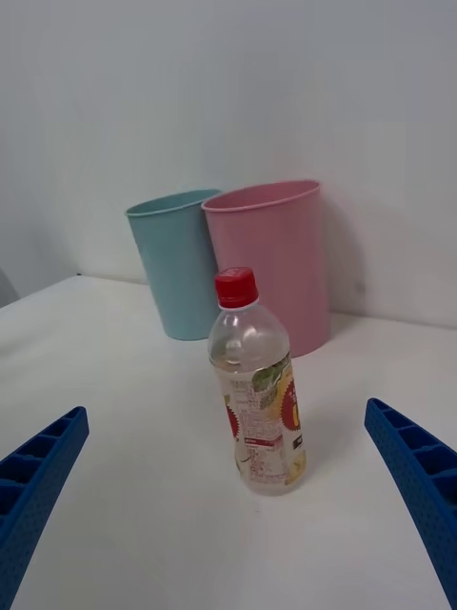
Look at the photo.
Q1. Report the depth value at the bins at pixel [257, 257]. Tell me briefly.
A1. 0.476 m, roughly.

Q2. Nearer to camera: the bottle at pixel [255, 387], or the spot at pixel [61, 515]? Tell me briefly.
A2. The bottle at pixel [255, 387] sits closer.

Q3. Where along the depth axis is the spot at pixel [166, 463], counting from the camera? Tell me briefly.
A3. Its depth is about 0.406 m.

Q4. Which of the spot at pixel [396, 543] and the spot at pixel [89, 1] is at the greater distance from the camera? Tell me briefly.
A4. It's the spot at pixel [89, 1].

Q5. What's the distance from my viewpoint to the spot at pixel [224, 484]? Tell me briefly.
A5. The depth is 0.368 m.

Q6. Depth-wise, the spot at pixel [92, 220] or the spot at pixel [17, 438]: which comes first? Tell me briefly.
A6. The spot at pixel [17, 438] is closer.

